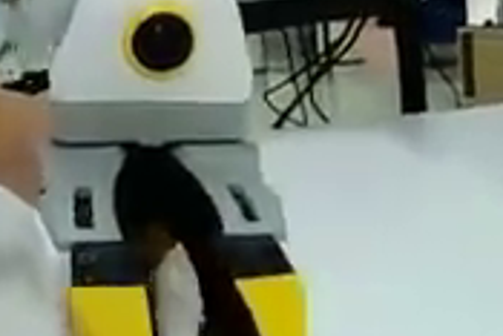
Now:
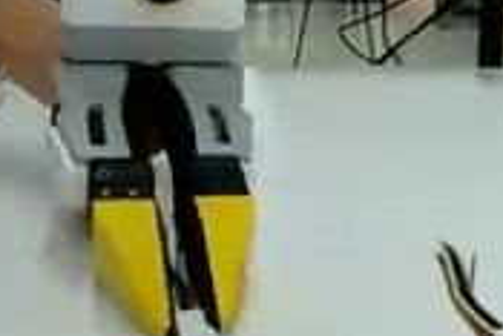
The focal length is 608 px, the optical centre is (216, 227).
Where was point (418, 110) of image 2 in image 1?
[294, 169]
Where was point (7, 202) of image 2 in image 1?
out of view
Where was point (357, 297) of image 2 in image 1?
out of view
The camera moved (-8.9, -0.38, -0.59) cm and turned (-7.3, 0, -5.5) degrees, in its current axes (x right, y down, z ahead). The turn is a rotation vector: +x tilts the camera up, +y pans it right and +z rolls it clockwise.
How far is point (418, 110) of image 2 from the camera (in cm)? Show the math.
Same point in image 1: (294, 169)
Lens distortion: too large to triangulate
Depth ≈ 43.3 cm
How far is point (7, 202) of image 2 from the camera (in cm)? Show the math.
Same point in image 1: out of view, so can't triangulate
Depth ≈ 29.2 cm
